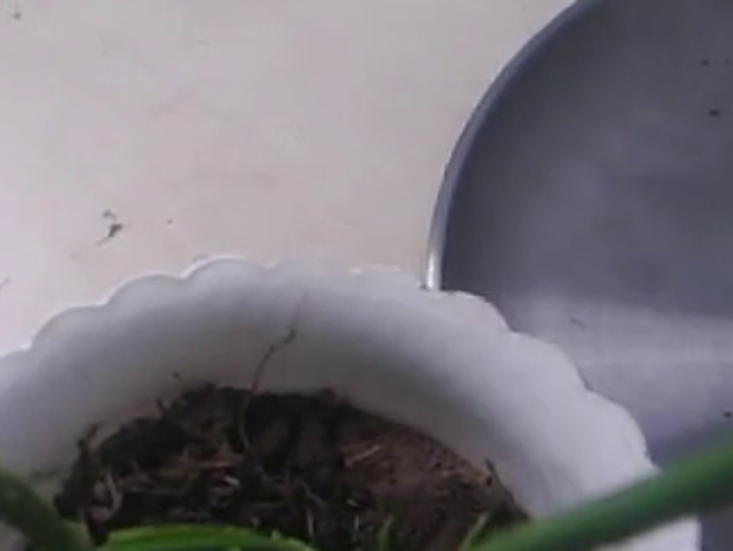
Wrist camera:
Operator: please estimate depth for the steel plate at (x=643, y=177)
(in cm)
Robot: 29.4 cm
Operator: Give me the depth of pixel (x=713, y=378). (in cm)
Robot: 26.6 cm
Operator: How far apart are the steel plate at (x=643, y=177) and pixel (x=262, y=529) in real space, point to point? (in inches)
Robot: 6.4 in
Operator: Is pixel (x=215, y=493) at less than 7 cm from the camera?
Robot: no
